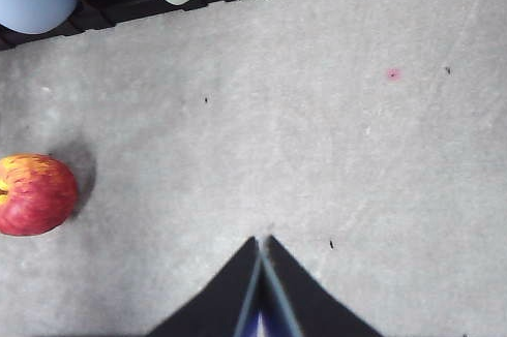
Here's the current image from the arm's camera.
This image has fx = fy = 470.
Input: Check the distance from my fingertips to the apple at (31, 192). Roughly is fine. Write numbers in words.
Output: Thirty-three centimetres.
